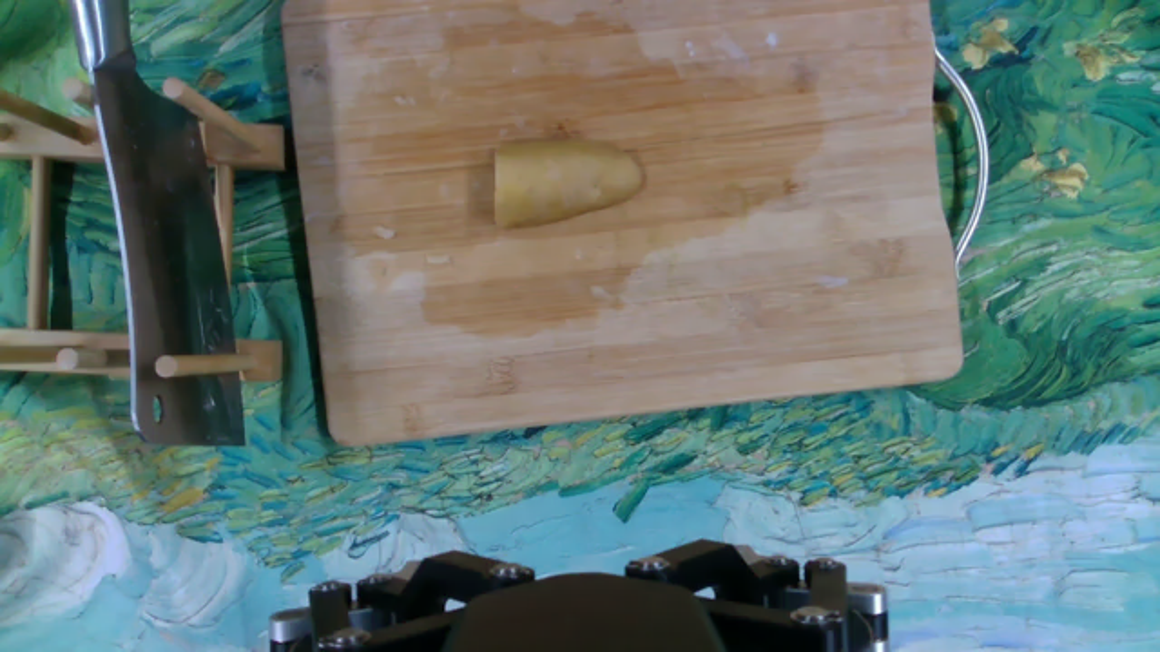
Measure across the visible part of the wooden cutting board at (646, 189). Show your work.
Real span ~ 32.8 cm
Edge pixels: (307, 224), (934, 160)
Span in the image = sqrt((934 - 307)**2 + (224 - 160)**2) = 630 px
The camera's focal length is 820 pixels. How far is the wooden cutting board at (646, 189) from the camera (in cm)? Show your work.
Distance from the camera = focal length * real span / span in the image = 820 * 32.8 / 630 = 42.7 cm
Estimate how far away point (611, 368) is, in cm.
43.0
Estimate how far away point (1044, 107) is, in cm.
44.3
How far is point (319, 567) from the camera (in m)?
0.441
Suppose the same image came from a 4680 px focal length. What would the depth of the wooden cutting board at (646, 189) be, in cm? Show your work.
Distance from the camera = focal length * real span / span in the image = 4680 * 32.8 / 630 = 243.7 cm
